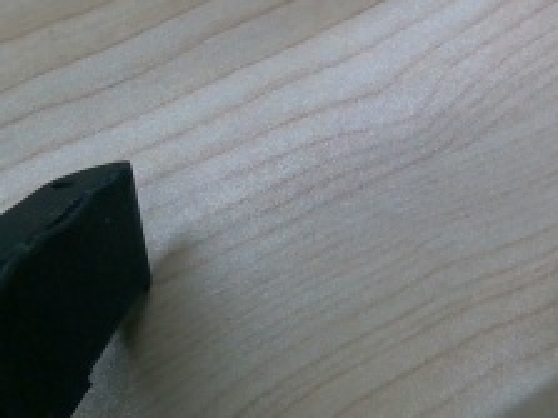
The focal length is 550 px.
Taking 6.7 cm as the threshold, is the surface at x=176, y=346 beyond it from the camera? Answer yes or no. Yes.
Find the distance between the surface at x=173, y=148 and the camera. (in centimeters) ~11.3 cm.
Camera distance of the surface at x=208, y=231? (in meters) ~0.106 m.
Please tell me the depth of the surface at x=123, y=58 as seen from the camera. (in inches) ~4.8 in.
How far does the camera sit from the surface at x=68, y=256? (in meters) ~0.073 m.
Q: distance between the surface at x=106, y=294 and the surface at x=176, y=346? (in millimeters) ~23 mm.
